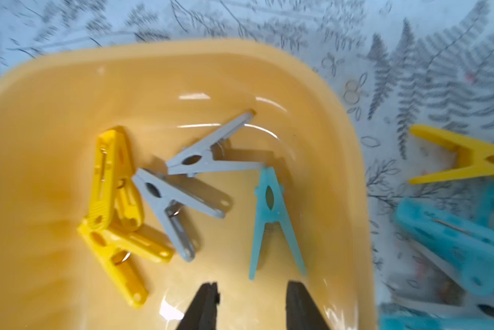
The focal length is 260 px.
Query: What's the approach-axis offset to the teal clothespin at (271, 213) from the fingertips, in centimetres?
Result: 5.1 cm.
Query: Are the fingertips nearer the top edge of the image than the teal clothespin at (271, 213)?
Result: No.
